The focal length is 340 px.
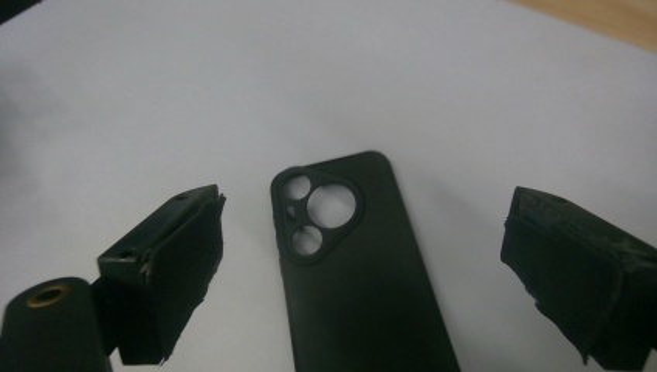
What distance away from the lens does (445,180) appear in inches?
8.17

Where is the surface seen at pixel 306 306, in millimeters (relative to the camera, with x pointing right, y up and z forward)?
(-11, -63, 175)

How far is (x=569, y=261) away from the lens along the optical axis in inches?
2.66

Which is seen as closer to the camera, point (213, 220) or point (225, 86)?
point (213, 220)

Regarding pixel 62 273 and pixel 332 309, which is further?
pixel 62 273

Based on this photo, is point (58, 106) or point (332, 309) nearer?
point (332, 309)

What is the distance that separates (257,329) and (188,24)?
0.28 meters

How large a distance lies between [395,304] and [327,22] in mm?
236

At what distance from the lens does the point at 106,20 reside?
0.33 m

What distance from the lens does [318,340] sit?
0.548 feet

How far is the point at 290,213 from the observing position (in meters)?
0.20

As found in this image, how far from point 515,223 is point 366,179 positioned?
124 mm

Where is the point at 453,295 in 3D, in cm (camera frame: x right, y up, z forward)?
(6.6, -5.8, 17.7)

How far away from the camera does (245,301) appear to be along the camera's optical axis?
0.19 m

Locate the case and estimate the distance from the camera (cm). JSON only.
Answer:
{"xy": [357, 272], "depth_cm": 17.9}

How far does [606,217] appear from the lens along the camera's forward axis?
0.607ft

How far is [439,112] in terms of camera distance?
0.758 ft

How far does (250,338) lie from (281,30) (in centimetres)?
24.4
